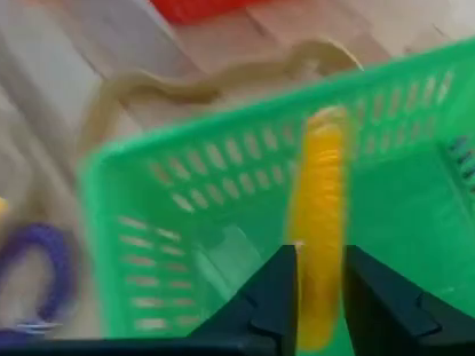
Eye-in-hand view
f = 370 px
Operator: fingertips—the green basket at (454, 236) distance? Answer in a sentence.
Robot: Distance from the claw tips to the green basket at (454, 236) is estimated at 8.1 cm.
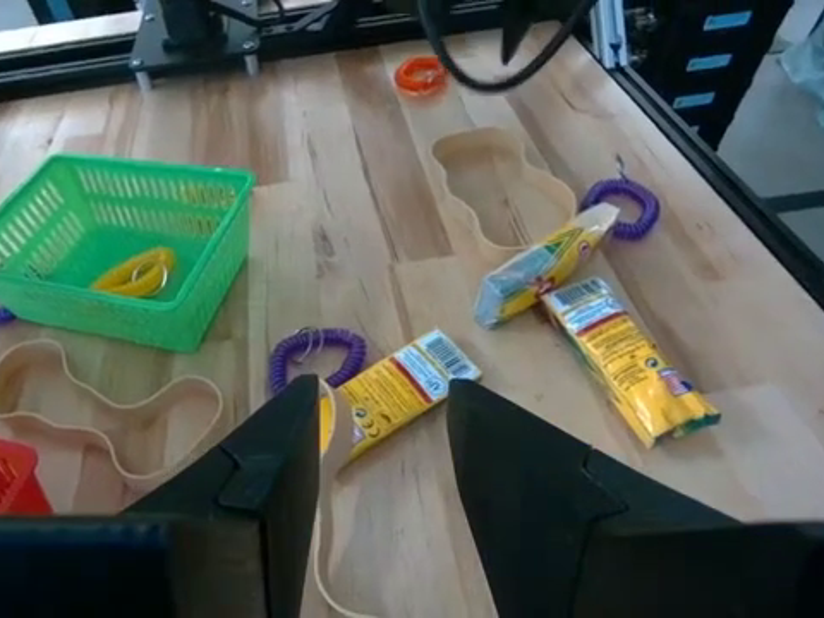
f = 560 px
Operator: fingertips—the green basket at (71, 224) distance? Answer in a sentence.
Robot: Distance from the claw tips to the green basket at (71, 224) is estimated at 34.6 cm.
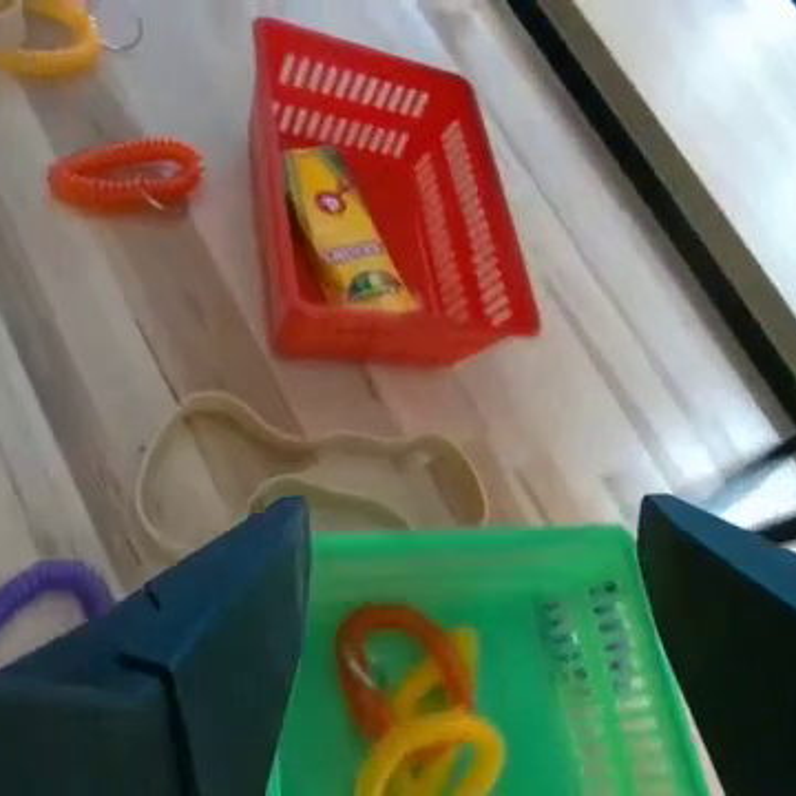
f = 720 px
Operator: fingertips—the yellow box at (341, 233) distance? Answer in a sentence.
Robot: Distance from the claw tips to the yellow box at (341, 233) is estimated at 24.0 cm.
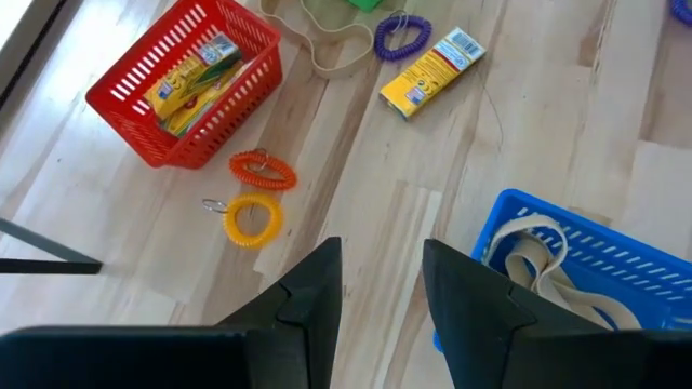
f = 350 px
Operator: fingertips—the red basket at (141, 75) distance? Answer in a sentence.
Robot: Distance from the claw tips to the red basket at (141, 75) is estimated at 33.3 cm.
